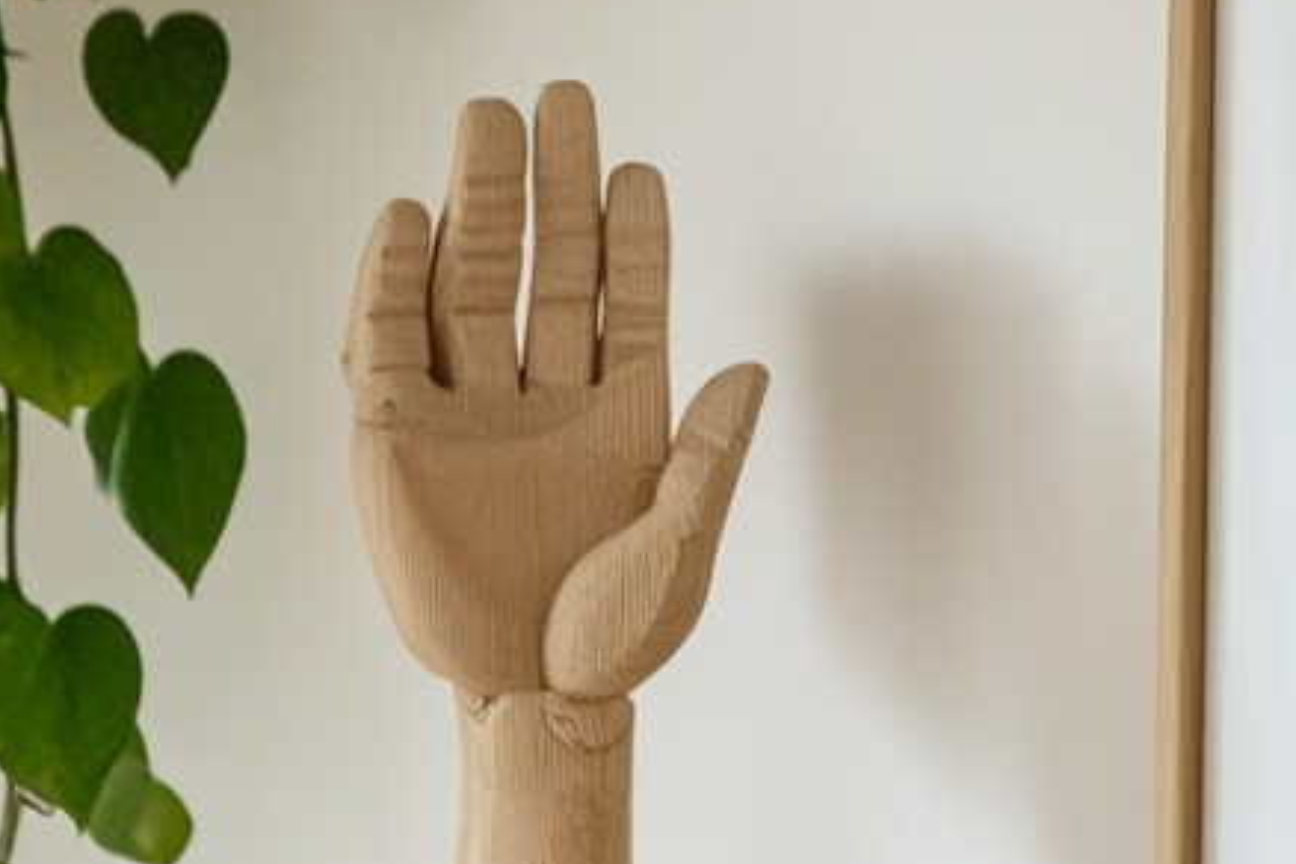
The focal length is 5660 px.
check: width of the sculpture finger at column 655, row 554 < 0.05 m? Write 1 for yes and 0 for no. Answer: 1
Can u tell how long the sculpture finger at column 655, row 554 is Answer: 0.10 m
